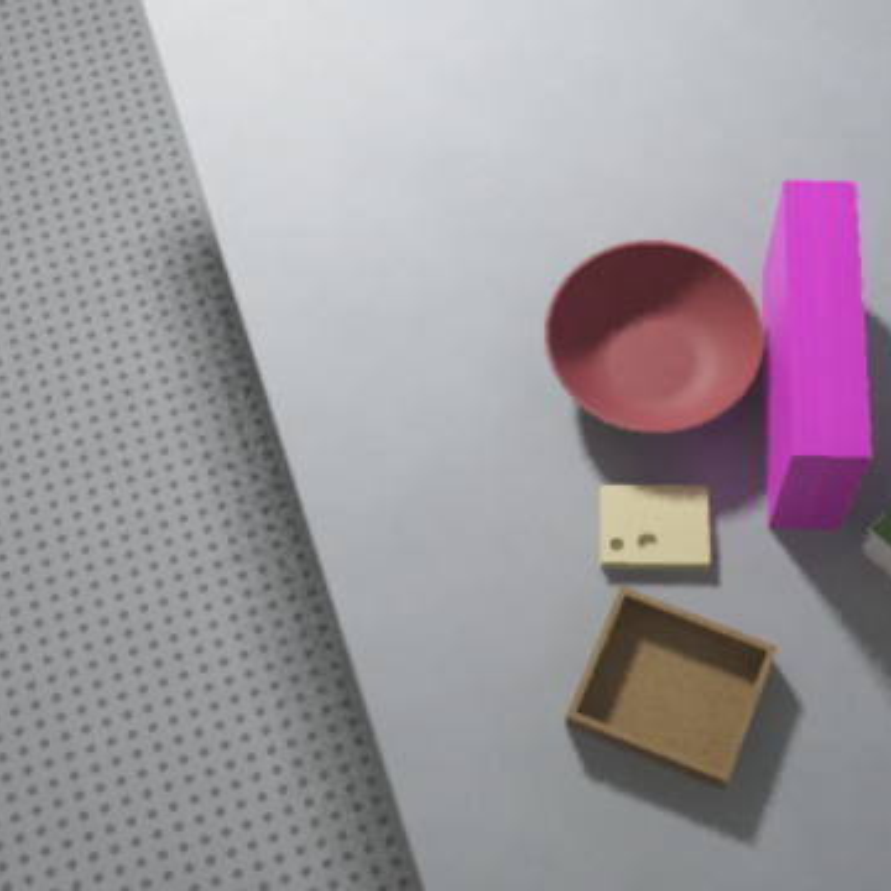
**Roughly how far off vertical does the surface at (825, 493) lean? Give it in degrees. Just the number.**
0

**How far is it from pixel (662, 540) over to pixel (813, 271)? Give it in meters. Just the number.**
0.212

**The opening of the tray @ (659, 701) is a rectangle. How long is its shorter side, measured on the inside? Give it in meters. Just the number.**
0.088

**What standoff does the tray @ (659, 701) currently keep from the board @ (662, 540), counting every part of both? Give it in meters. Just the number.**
0.022

